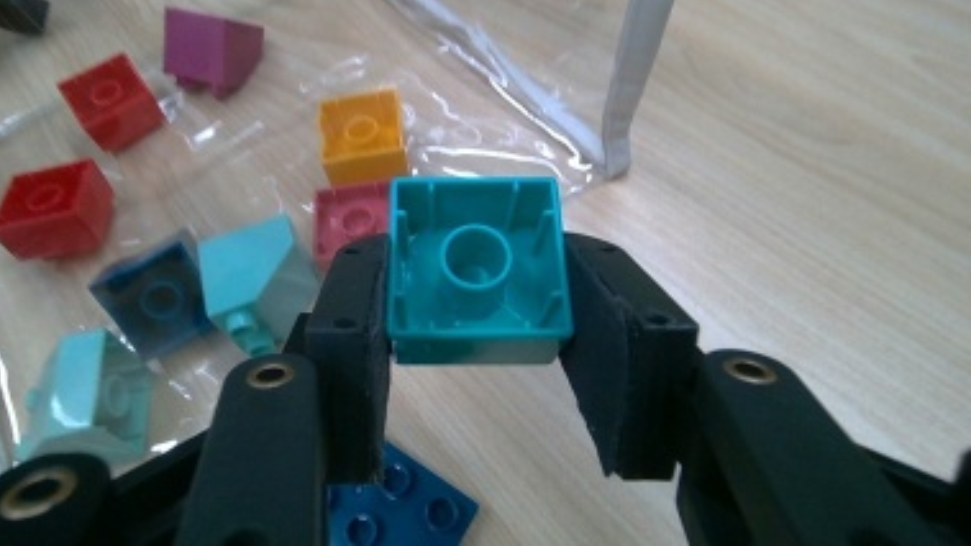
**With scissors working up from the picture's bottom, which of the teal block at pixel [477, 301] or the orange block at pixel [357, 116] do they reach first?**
the teal block

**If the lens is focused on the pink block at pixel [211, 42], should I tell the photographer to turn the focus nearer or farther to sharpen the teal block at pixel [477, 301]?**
nearer

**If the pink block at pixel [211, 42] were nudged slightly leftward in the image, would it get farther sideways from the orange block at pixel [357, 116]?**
yes

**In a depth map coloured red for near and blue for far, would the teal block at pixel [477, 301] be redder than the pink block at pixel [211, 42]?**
yes

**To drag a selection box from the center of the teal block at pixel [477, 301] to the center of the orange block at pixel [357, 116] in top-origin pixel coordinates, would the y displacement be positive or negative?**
negative

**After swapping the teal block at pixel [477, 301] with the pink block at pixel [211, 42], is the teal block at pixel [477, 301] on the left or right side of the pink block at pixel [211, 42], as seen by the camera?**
left

